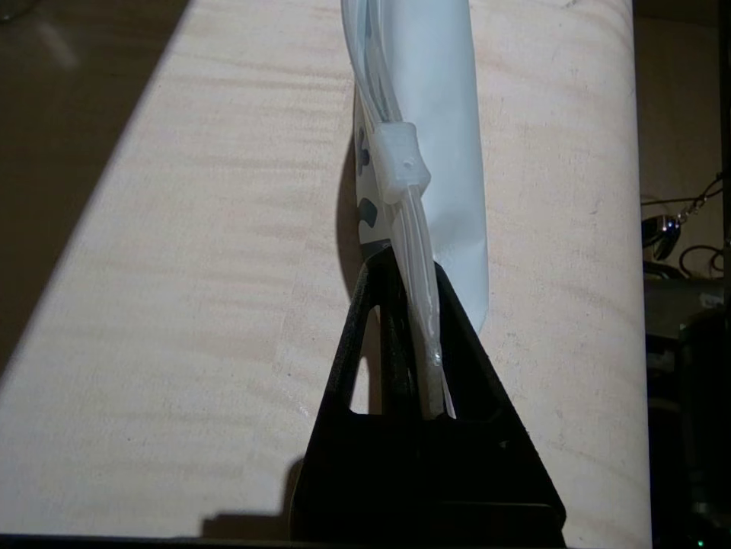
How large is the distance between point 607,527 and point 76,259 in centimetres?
18.6

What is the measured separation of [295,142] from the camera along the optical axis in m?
0.190

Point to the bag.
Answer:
(448, 115)

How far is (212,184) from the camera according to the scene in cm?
18.1

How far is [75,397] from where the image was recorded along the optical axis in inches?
5.80

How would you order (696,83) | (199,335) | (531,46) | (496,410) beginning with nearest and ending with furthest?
(496,410) → (199,335) → (531,46) → (696,83)

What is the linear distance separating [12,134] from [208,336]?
11.4cm

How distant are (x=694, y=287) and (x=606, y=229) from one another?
0.646m

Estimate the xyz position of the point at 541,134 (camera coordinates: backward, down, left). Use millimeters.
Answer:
(-199, -55, -70)

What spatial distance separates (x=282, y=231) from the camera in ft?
0.571

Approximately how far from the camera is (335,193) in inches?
7.16

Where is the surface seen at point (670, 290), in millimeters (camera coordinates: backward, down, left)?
(-719, 24, -440)

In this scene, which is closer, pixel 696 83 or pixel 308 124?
pixel 308 124

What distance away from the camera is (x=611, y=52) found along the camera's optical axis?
223mm

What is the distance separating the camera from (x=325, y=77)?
0.205 meters

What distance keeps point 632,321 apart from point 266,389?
0.415 ft

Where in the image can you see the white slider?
(403, 164)

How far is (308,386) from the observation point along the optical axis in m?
0.153

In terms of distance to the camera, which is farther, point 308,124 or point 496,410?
point 308,124
